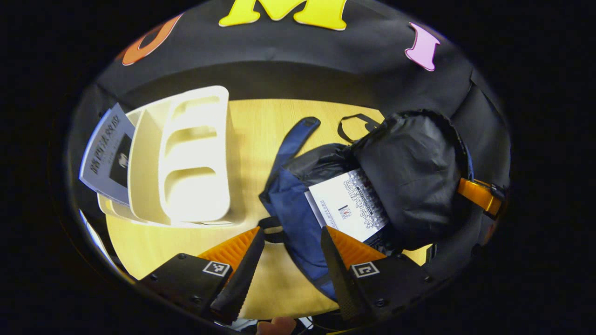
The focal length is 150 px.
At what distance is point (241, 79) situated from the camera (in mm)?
359

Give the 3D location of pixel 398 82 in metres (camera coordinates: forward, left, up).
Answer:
(0.368, -0.390, 0.384)

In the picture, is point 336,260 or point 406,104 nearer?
point 336,260

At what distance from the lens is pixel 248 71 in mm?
334

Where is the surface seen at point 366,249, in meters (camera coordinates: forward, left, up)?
(0.091, -0.055, -0.071)

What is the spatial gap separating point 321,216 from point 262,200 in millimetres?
120

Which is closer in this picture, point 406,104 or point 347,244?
point 347,244

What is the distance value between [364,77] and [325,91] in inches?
6.30

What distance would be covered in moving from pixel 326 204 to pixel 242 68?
47.4cm

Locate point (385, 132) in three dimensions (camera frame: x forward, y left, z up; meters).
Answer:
(0.205, -0.144, 0.069)

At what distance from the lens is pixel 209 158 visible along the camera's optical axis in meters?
0.165

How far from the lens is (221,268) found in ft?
0.194

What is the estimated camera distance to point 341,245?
0.337ft

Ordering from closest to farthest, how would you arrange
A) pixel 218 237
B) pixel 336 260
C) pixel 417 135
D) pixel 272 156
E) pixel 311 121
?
pixel 336 260 → pixel 417 135 → pixel 218 237 → pixel 272 156 → pixel 311 121

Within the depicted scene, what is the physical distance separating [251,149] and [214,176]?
0.209m

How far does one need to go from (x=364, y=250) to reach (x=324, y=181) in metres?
0.210

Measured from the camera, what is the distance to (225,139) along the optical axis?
182 millimetres

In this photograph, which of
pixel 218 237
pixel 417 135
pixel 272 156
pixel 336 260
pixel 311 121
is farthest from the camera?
pixel 311 121

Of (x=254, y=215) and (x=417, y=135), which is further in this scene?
(x=254, y=215)

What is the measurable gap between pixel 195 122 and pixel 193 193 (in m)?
0.118

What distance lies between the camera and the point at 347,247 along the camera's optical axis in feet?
0.322

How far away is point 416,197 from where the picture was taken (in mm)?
169

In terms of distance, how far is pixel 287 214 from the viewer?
26.3 cm
